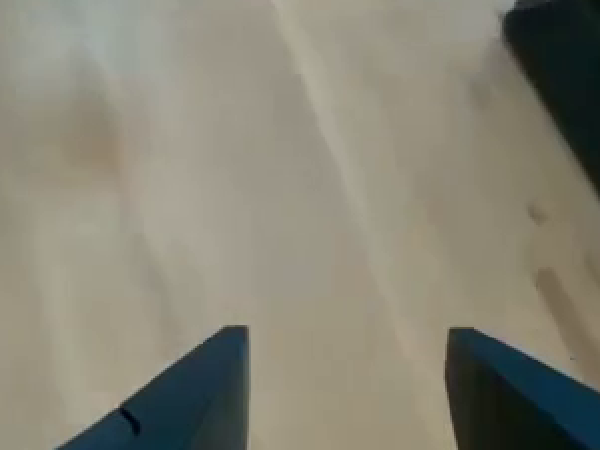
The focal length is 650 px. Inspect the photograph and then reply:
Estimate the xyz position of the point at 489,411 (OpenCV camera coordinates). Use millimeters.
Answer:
(26, 25, 88)

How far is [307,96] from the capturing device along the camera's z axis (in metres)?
0.21

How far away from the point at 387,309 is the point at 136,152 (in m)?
0.09

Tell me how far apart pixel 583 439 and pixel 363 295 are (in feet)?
0.39

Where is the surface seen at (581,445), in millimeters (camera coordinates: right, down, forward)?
(29, 23, 66)

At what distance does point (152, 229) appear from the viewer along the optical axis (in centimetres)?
19.2

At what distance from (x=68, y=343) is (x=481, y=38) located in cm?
16.8

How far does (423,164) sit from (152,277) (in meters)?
0.09

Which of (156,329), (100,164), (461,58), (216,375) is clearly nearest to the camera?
(216,375)

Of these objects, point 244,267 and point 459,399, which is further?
point 244,267

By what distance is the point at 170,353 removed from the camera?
0.18 metres

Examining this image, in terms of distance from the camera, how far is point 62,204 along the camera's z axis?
0.19 meters

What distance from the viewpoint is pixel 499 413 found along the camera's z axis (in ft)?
0.28

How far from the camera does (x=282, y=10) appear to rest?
0.23 m

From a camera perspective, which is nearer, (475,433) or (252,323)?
(475,433)

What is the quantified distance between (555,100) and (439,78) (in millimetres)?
38

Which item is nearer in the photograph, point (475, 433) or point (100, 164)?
point (475, 433)

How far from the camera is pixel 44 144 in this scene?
20.2 centimetres

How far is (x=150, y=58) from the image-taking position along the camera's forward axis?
0.715ft

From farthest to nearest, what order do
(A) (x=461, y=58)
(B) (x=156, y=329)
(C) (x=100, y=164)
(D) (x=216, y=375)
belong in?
(A) (x=461, y=58)
(C) (x=100, y=164)
(B) (x=156, y=329)
(D) (x=216, y=375)

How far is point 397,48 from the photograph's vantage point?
0.23m

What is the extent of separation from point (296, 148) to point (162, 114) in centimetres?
4.4

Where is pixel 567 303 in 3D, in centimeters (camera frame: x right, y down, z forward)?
(7.8, 2.3, 18.8)
